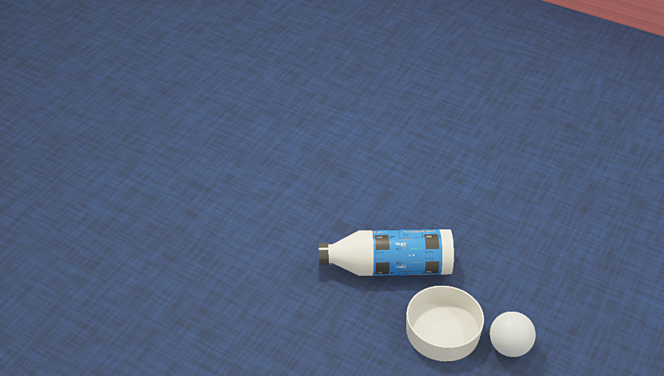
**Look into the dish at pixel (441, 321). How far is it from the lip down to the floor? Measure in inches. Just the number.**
1

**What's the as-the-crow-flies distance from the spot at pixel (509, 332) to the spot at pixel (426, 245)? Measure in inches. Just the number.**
7

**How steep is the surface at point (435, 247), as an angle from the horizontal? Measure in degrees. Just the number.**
31

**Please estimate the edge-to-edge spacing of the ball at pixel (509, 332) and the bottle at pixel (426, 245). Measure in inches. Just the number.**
4

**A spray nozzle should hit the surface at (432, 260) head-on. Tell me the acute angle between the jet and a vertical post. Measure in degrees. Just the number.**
63

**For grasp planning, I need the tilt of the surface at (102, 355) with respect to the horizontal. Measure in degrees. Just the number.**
0

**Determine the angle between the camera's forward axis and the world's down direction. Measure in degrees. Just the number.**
45

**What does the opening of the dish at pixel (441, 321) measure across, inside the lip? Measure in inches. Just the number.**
4

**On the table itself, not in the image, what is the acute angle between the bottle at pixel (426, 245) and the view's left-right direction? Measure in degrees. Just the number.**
2

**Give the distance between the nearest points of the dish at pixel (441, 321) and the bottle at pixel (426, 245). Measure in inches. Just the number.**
1

